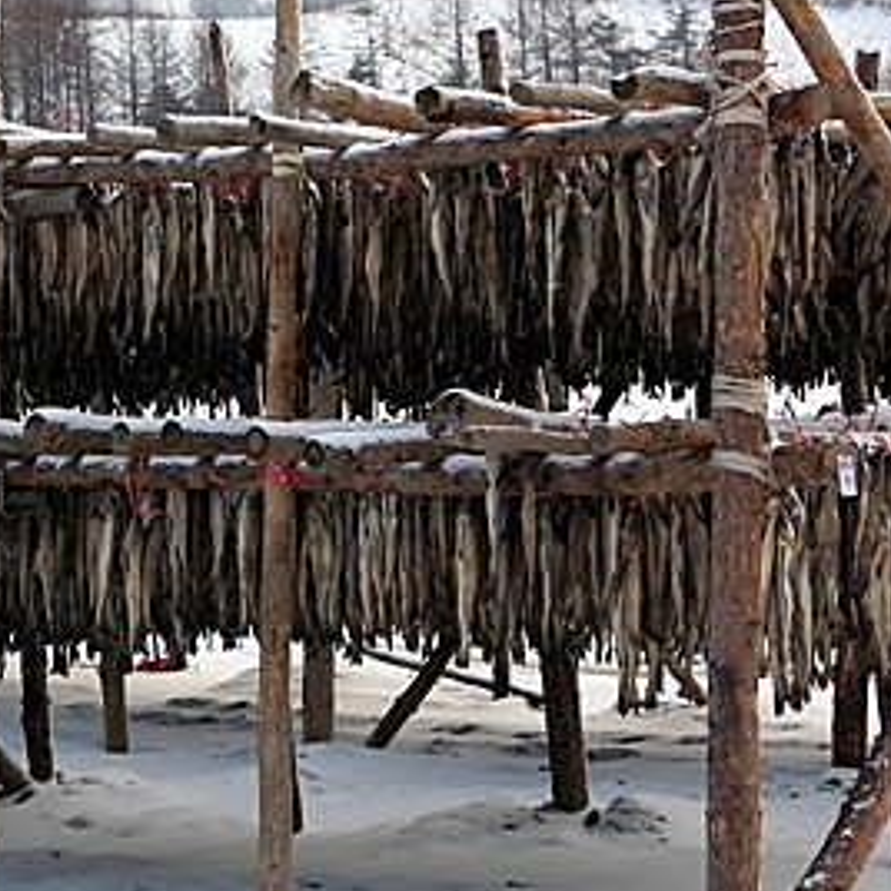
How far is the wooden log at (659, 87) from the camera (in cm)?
625.4
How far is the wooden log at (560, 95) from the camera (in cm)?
641.2
